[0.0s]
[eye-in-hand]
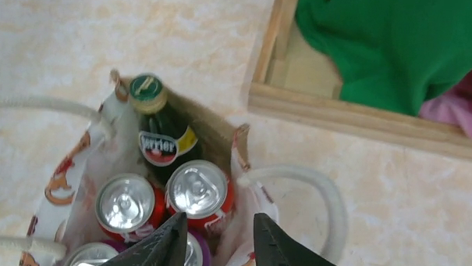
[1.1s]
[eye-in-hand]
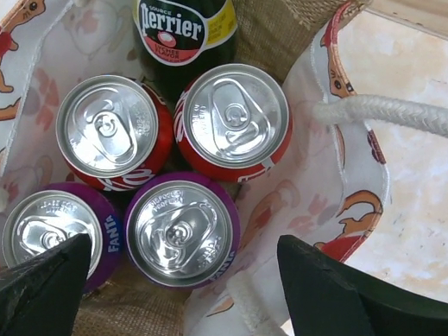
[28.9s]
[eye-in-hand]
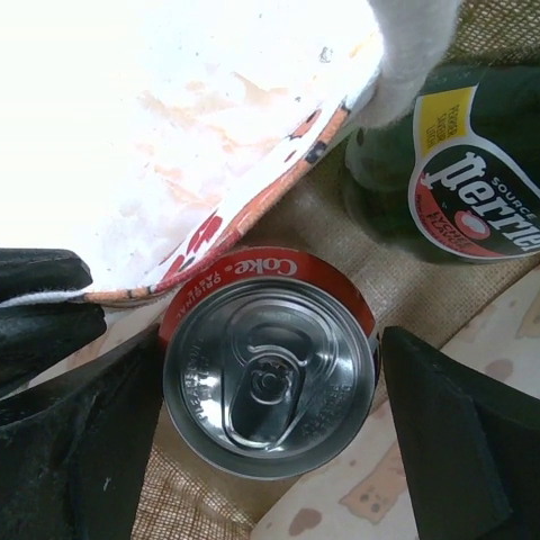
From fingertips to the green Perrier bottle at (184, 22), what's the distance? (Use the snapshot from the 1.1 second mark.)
4.1 in

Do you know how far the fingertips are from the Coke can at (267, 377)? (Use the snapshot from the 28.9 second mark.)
1.4 in

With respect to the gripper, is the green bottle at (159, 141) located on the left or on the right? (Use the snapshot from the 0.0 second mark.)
Left

